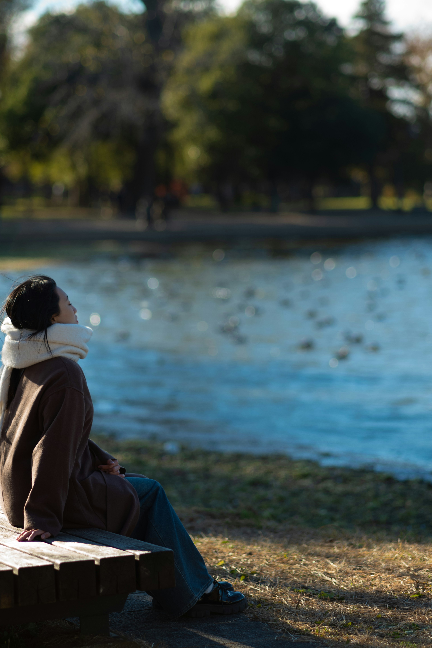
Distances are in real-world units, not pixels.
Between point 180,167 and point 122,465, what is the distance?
50847 mm

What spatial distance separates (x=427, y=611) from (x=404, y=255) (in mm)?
27354

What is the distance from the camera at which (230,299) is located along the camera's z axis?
19.1 m

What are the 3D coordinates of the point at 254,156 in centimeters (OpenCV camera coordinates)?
(238, -1026, 5611)

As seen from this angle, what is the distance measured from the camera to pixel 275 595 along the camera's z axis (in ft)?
14.3

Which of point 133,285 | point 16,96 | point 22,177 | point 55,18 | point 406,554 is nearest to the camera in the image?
point 406,554

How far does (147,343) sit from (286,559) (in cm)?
966

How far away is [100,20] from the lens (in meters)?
38.9

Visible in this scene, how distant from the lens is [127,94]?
127 feet

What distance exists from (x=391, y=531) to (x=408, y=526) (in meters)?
0.23

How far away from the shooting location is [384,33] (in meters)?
67.0

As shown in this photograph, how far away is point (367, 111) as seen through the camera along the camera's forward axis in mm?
58138

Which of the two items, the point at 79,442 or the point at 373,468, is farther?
the point at 373,468

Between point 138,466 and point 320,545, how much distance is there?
2.42m

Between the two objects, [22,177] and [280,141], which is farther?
[22,177]

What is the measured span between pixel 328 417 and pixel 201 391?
6.11 ft

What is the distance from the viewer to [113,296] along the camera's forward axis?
19582mm

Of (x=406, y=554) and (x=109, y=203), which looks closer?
(x=406, y=554)

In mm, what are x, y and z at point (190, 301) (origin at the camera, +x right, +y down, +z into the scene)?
(-518, -463, 18910)

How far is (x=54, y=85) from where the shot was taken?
1818 inches

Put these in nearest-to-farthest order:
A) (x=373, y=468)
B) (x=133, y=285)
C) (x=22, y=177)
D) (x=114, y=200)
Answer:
(x=373, y=468) → (x=133, y=285) → (x=114, y=200) → (x=22, y=177)

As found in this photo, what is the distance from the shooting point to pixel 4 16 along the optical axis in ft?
170

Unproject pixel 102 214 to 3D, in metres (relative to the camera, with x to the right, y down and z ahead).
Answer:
(-6.66, -6.42, 54.04)
